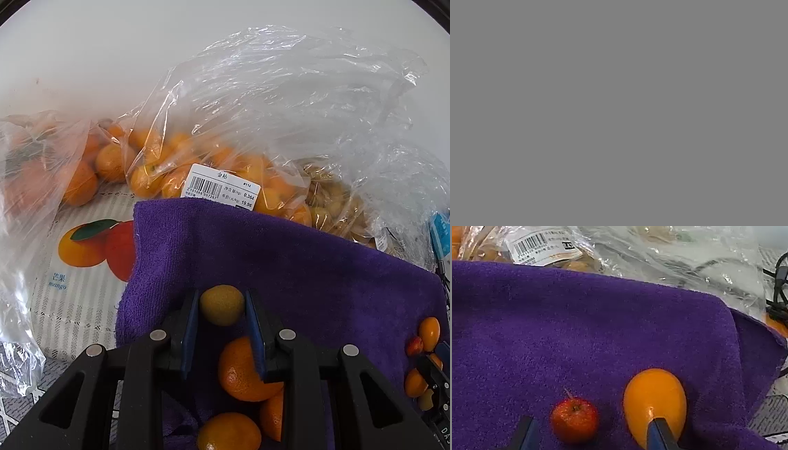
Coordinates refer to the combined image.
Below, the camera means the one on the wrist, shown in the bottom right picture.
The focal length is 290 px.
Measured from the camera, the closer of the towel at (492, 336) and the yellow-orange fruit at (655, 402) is the yellow-orange fruit.
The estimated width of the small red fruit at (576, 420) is 2.4 centimeters.
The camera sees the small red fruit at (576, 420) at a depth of 13.5 centimeters.
